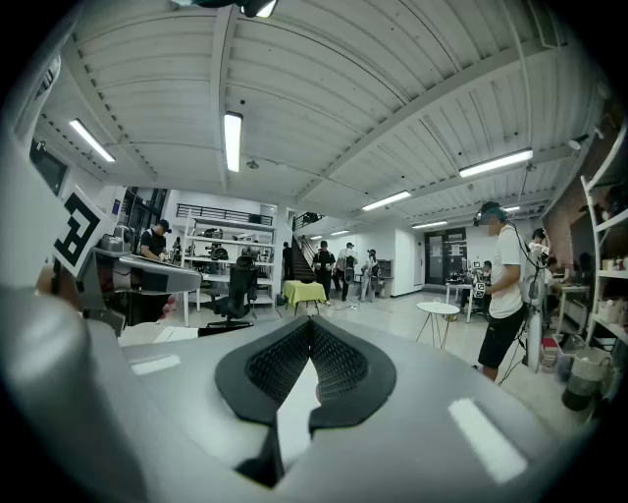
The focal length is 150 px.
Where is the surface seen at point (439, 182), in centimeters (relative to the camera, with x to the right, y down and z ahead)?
(264.5, -132.5, 240.8)

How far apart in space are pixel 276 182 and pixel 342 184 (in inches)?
60.00

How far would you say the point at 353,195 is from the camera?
3632 mm

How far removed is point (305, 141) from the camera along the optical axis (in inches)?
77.66

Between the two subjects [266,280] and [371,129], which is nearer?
[371,129]

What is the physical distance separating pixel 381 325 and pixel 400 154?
3.01 m

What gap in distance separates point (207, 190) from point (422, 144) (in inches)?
176.97

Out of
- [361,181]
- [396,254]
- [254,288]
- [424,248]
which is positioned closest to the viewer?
[254,288]

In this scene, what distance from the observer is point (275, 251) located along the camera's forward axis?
3585 mm

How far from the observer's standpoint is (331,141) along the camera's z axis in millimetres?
1952

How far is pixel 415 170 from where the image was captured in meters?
2.27

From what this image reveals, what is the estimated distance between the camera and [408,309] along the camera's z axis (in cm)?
317.4

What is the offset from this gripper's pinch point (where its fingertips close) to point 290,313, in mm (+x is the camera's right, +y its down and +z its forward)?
(-454, 1375, 2797)

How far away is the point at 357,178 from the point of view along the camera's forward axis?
285.5cm

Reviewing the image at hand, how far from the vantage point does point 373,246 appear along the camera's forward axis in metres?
5.25

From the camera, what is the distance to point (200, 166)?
8.001 ft

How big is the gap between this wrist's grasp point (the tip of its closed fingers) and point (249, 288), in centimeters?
224.6

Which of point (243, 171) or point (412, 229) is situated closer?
point (243, 171)

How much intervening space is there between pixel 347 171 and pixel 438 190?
77.63 inches

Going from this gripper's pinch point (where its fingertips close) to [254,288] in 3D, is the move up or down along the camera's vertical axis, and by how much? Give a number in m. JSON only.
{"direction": "down", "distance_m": 0.689}

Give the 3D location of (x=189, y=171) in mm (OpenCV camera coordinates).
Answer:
(-2757, -1655, 2537)

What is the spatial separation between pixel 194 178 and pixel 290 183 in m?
2.40

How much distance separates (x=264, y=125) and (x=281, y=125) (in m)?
0.23

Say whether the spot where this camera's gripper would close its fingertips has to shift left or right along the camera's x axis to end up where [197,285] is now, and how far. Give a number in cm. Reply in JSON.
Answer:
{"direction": "left", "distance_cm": 14.1}

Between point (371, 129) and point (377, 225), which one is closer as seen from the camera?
point (371, 129)

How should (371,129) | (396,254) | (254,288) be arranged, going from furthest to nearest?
(396,254), (254,288), (371,129)

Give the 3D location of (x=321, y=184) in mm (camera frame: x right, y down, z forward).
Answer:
(172, -1263, 2922)
